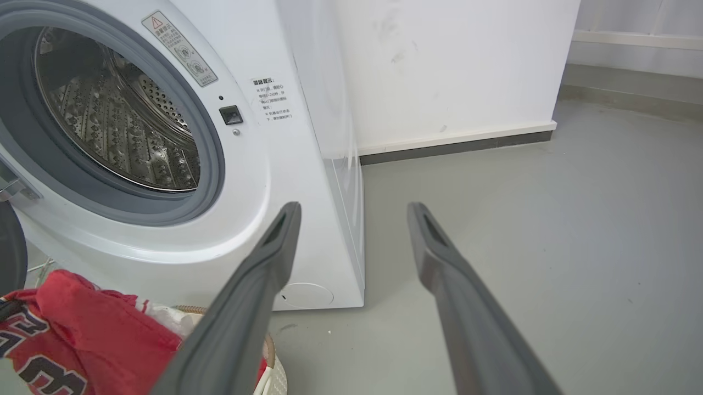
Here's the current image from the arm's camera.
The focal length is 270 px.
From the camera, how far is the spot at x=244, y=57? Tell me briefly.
It's about 27.0 cm away.

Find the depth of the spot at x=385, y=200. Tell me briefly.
Looks like 88.6 cm.

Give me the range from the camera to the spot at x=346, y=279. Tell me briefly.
Roughly 52.1 cm.

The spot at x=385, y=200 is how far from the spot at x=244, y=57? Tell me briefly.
Around 67.4 cm.

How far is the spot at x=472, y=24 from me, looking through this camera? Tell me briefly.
Somewhere near 75.0 cm.

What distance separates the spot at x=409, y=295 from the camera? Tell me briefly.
That's 61.5 cm.

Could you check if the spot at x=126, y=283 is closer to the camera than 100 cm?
Yes

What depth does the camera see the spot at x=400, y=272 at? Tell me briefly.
About 66.6 cm from the camera.

